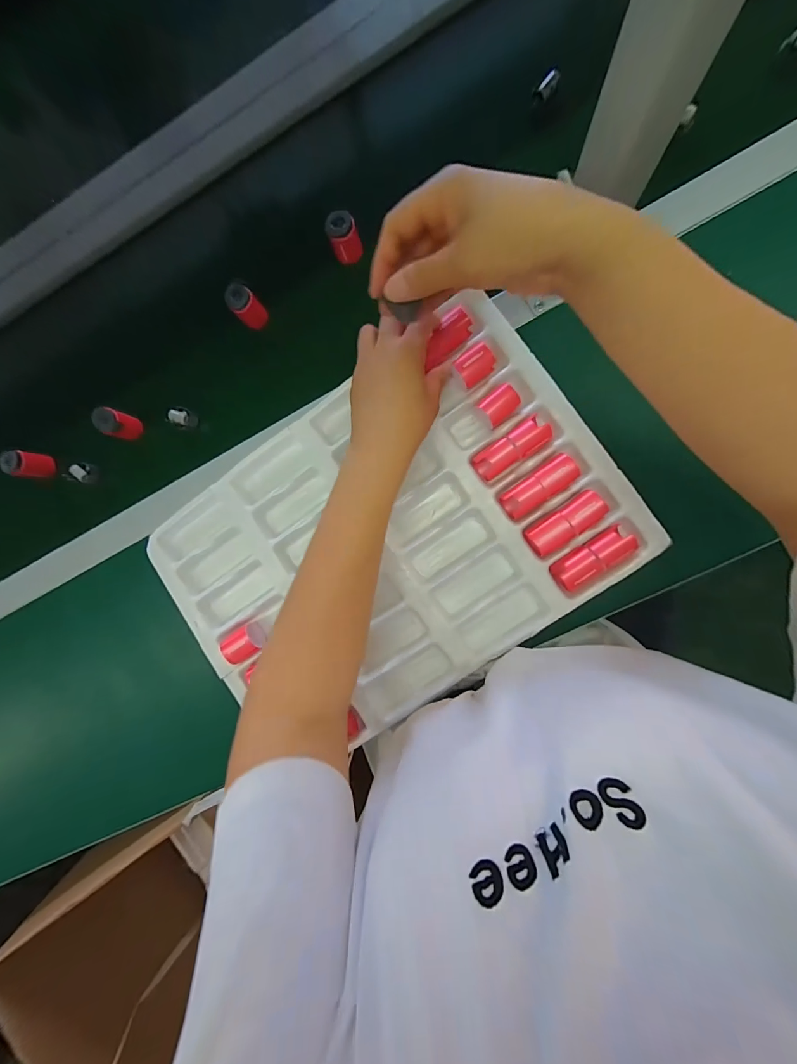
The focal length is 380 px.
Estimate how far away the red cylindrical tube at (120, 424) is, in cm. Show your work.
Edge pixels: (91, 415), (143, 434)
Physical size ≈ 6.5 cm
Size in pixels = √((143 - 91)² + (434 - 415)²) = 55 px
Depth = focal length · physical size / size in pixels = 380 · 6.5 / 55 = 44.9 cm
